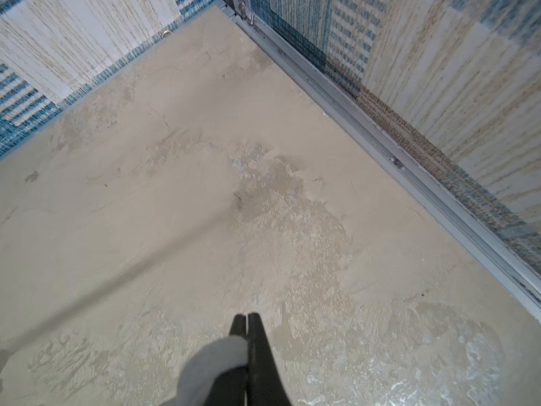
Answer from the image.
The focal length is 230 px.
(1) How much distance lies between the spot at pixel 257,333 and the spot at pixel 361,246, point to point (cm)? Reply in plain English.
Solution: About 17.9 centimetres, straight-line.
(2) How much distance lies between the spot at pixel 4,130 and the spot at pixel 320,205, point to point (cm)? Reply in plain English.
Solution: About 50.6 centimetres, straight-line.
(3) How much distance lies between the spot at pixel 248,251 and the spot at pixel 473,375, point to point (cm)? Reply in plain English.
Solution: About 20.3 centimetres, straight-line.
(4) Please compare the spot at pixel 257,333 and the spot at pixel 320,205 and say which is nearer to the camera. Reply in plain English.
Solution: Going with the spot at pixel 257,333.
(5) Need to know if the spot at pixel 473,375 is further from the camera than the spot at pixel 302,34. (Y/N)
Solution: N
